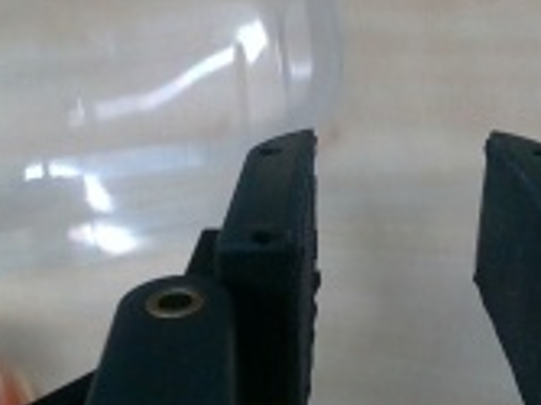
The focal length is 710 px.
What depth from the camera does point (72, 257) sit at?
0.195 metres

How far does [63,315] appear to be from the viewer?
18.8cm

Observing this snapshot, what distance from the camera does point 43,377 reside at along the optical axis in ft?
0.590

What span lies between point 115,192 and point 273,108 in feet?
0.168

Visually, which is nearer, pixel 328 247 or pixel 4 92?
pixel 328 247

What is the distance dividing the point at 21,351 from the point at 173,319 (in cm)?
12.9

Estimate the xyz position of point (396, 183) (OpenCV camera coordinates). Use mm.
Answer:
(34, -5, 188)

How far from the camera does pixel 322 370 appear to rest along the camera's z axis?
0.168m

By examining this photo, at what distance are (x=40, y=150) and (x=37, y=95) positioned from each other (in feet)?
0.072

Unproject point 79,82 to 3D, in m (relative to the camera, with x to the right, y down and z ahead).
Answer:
(-0.060, -0.038, 0.226)

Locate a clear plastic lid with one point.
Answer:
(131, 17)

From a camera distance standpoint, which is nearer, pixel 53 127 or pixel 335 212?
pixel 335 212

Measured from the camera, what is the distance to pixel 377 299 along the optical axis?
17.3cm

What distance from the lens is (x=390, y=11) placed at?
21.8cm

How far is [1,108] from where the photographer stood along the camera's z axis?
22.7cm

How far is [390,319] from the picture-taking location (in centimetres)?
17.1

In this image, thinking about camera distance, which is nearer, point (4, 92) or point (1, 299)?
point (1, 299)

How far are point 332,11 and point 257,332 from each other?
164 millimetres
